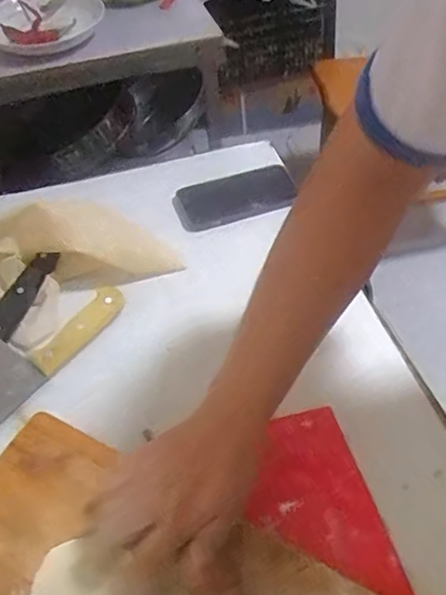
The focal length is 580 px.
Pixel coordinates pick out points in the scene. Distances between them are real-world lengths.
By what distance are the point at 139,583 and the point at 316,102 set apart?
5.973 ft

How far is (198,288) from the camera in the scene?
0.647m

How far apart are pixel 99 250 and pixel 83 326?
90mm

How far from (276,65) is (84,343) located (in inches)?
58.60

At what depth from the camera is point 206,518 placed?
40.7 centimetres

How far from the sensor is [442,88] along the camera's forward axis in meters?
0.311

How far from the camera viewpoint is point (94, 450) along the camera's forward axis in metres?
0.498

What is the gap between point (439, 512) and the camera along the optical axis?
1.562 feet

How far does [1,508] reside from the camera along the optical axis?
471 millimetres

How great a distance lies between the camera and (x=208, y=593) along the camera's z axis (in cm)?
39.1

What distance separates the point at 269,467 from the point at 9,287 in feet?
1.144

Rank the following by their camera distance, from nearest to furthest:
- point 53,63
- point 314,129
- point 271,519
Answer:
point 271,519 → point 53,63 → point 314,129

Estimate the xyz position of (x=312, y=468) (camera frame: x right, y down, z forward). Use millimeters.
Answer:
(77, 146, 503)

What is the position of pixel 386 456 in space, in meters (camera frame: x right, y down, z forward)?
(0.143, 0.139, 0.510)

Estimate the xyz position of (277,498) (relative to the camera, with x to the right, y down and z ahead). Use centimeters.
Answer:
(4.5, 16.5, 48.3)

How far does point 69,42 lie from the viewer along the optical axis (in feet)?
2.989

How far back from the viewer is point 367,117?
0.349 m

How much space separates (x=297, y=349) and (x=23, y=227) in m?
0.358

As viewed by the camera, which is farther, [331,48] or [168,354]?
[331,48]

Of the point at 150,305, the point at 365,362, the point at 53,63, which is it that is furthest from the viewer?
the point at 53,63

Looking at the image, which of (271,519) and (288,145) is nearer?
(271,519)

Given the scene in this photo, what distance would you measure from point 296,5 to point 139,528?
170.5 centimetres
